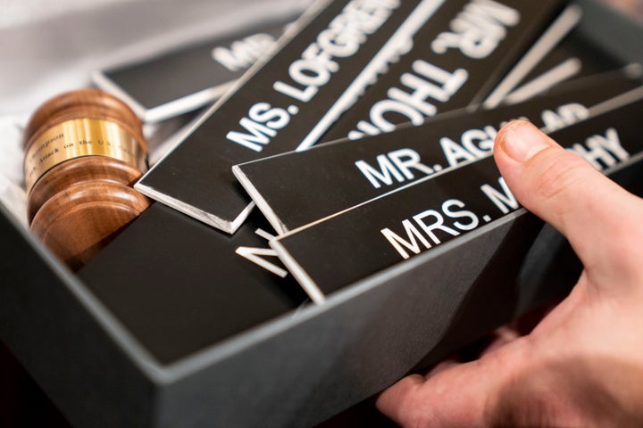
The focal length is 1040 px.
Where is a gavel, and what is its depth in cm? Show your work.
Position in the image: (83, 173)
Endpoints: (74, 269), (90, 89)
Size in pixels = √((90 - 74)² + (269 - 89)²) = 181 px
True size ≈ 8.0 cm
Distance from the camera = focal length × true size / size in pixels = 1040 × 8.0 / 181 = 46.0 cm
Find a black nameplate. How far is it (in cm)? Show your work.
Position in the image: (188, 73)
Endpoints: (119, 96), (294, 18)
Size in pixels = √((294 - 119)² + (96 - 18)²) = 192 px
True size ≈ 10.6 cm
Distance from the camera = focal length × true size / size in pixels = 1040 × 10.6 / 192 = 57.4 cm
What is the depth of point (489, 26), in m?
0.597
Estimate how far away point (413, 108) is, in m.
0.543
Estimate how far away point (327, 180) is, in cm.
47.6
